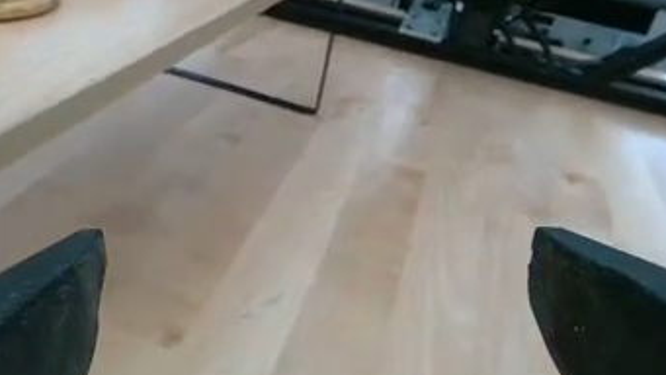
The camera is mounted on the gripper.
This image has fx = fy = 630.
Q: Which one is more in the foreground, point (569, 190) or point (57, 286)?
A: point (57, 286)
Q: Depth estimate for point (323, 63), please.
A: approx. 67.5 cm
Q: Work out which of point (424, 239) and point (237, 125) is closer to the camera.
A: point (424, 239)
Q: Work out how far point (250, 334) is from the camera's viewpoint.
A: approx. 32.9 cm
Q: For this image, determine the depth of point (196, 176).
A: approx. 44.2 cm
Q: Could you tell me how far apart point (57, 286) and point (323, 63) really are?
A: approx. 61.0 cm
